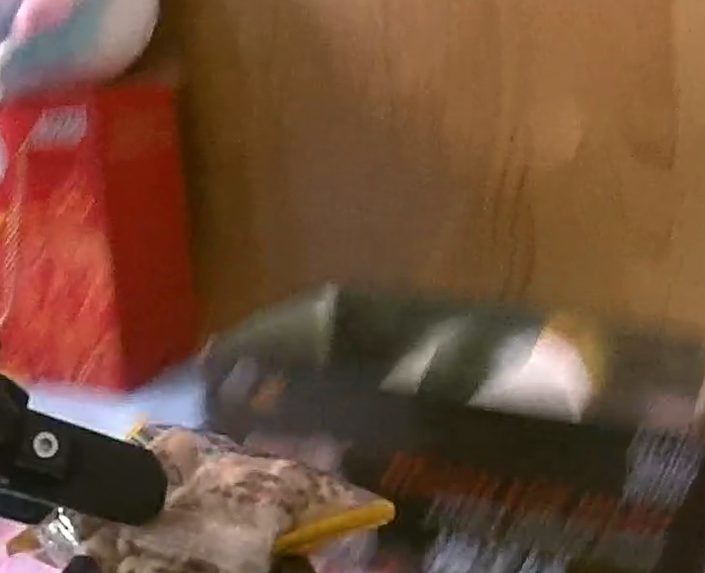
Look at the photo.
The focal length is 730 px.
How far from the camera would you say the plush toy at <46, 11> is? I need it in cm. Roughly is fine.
Approximately 37 cm.
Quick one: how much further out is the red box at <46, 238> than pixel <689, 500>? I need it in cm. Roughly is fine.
Approximately 22 cm.
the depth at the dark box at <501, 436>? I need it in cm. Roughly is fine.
Approximately 23 cm.
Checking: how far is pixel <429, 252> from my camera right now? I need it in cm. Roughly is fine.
Approximately 47 cm.
